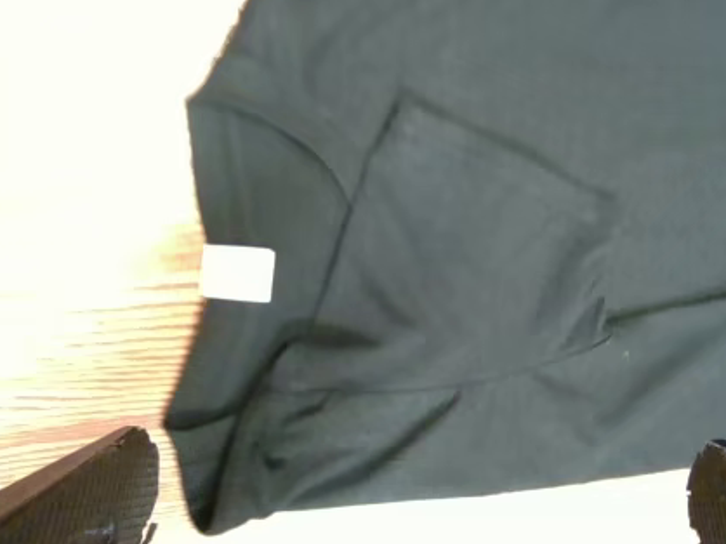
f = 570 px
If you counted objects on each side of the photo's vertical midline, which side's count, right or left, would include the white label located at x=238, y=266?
left
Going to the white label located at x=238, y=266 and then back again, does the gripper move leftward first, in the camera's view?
yes
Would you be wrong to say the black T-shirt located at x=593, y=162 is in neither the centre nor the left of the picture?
no
